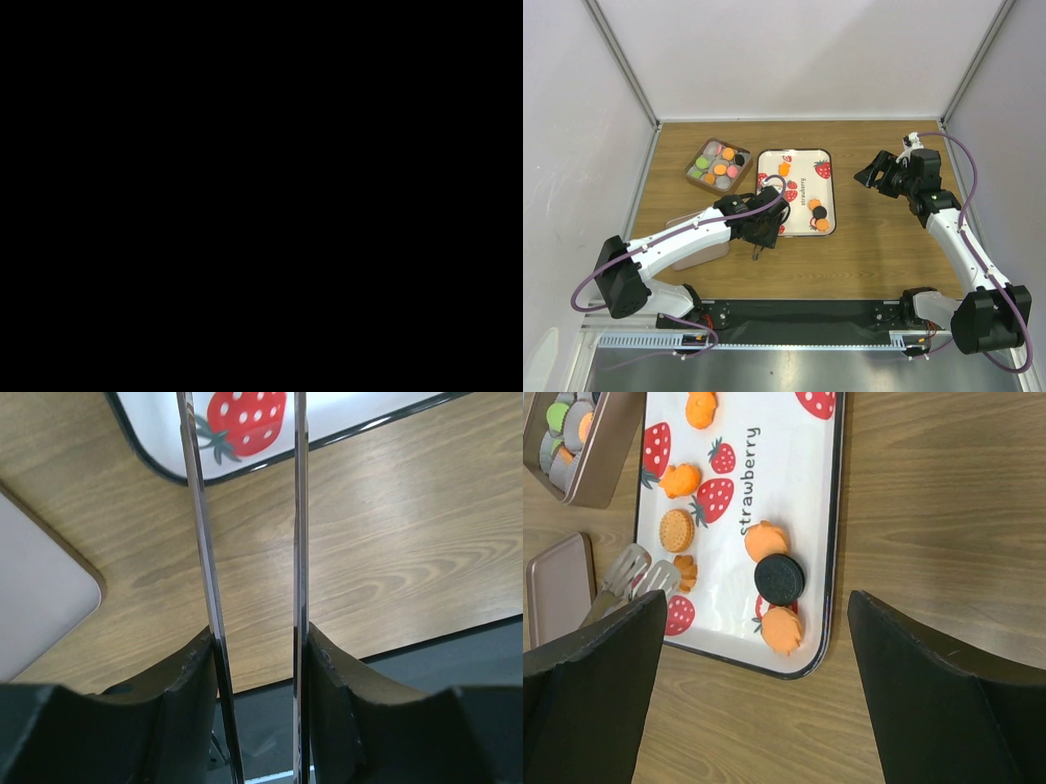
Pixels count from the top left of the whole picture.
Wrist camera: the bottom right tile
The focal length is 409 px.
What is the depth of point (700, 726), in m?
0.428
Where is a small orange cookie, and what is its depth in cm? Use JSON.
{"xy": [686, 572], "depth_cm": 43.7}
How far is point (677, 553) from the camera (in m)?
0.457
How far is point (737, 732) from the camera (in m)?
0.397
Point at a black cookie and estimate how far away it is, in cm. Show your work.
Location: (779, 579)
Endpoints: (779, 554), (779, 605)
Size in pixels = 605 - 554 = 51 px
Physical size ~ 4.5 cm
Depth = focal length * physical size / size in pixels = 409 * 4.5 / 51 = 36.1 cm
